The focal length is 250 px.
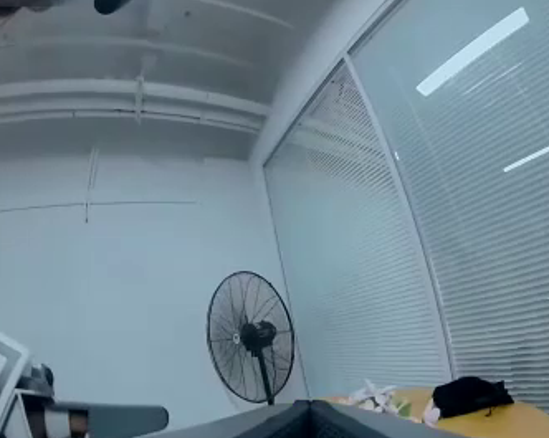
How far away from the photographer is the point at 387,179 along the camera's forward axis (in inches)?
41.32

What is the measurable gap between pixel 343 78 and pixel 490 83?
842mm

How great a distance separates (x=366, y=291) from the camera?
1.11 metres

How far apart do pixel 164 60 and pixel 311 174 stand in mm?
1982

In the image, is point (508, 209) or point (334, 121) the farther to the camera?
point (334, 121)

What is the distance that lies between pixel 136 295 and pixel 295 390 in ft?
4.25

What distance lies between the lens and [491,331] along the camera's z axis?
22.62 inches

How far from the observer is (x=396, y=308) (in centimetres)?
93.9

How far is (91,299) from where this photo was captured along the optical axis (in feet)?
4.70

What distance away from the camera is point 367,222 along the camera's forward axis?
1137 mm

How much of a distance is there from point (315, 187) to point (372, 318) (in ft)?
2.79

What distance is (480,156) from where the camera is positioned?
693 mm

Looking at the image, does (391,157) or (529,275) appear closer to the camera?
(529,275)

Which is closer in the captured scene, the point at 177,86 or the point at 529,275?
the point at 529,275

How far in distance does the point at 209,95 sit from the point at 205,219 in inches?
38.23

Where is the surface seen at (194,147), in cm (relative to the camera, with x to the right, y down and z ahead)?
(-75.0, -67.6, 235.7)

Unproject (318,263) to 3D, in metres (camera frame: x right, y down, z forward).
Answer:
(0.262, 0.265, 1.462)

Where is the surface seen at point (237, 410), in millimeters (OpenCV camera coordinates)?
(-299, 1295, 1395)

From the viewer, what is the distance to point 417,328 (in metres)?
0.83

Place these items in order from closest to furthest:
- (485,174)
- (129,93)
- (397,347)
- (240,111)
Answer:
(485,174) < (397,347) < (129,93) < (240,111)

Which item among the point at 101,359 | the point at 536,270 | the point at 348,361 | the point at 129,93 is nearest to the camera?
the point at 536,270

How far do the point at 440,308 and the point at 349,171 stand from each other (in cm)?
80.5

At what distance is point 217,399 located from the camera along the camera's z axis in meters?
1.40
